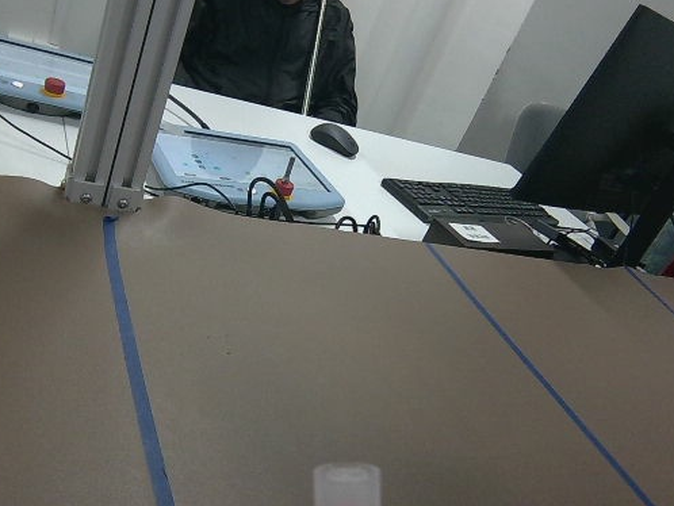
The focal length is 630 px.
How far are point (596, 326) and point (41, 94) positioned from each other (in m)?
0.828

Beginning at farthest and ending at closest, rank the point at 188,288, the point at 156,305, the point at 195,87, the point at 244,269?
the point at 195,87
the point at 244,269
the point at 188,288
the point at 156,305

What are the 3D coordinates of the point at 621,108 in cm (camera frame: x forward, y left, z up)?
(97.7, -43.3, 21.9)

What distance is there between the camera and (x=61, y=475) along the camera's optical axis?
335 mm

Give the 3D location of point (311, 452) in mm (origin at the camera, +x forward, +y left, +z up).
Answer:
(423, 17, -134)

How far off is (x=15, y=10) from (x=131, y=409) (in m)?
2.222

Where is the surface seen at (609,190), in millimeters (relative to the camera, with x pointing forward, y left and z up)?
(1105, -468, 108)

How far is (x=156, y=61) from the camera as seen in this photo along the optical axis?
0.509 metres

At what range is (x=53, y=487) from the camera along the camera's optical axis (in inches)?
12.86

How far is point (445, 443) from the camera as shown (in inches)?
19.19

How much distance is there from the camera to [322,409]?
463 mm

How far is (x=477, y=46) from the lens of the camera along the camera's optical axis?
2.349 meters

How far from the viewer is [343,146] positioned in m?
1.279

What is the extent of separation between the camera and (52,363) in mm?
397

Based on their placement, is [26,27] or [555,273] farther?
[26,27]

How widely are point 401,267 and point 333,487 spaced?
0.571 meters

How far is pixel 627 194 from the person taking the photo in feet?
3.752

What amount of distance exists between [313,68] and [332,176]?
606 mm

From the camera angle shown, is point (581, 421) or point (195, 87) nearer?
point (581, 421)

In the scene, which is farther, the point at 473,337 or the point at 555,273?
the point at 555,273

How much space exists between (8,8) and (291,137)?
1493mm

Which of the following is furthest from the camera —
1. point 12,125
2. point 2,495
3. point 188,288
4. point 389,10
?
point 389,10

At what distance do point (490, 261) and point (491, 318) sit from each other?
149mm
